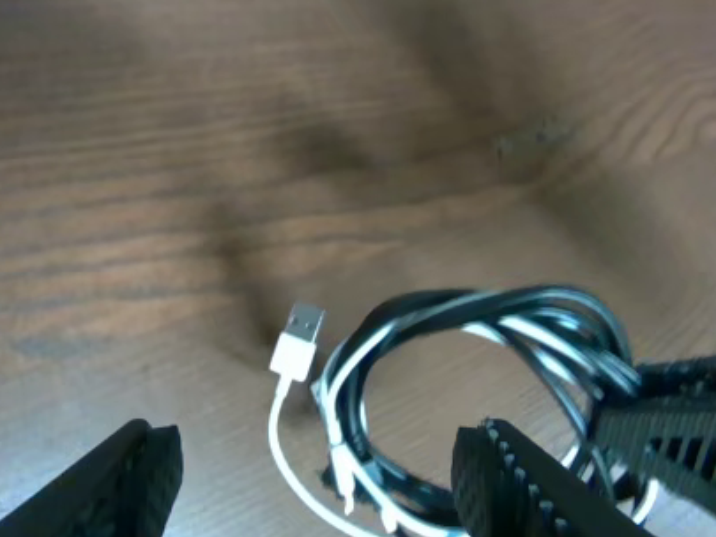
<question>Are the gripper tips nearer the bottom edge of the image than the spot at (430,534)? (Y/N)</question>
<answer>N.</answer>
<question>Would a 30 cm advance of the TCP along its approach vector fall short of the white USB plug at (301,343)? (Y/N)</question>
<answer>N.</answer>
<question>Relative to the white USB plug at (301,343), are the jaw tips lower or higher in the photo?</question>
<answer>The jaw tips are lower in the photo.</answer>
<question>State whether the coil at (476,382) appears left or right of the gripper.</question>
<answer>I'd say right.</answer>
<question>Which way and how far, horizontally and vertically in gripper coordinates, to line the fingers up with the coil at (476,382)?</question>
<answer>To line the gripper up with the coil at (476,382) in its own frame, it should move 98 mm to the right and 159 mm down.</answer>
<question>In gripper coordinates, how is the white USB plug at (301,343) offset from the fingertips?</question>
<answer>It's 8 mm to the left, 73 mm down and 135 mm forward in the gripper's frame.</answer>
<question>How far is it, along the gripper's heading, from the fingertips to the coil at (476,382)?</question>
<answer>216 mm in the pointing direction.</answer>
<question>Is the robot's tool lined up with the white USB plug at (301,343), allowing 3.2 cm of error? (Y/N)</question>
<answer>N.</answer>
